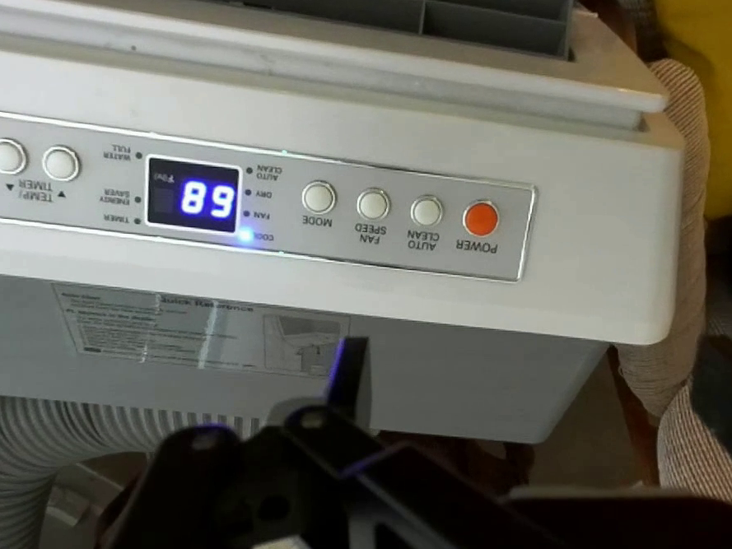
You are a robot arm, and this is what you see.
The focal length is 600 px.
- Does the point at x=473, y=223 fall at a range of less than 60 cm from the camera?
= yep
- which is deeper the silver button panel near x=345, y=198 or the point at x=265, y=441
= silver button panel near x=345, y=198
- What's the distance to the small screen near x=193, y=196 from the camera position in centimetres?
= 28.7
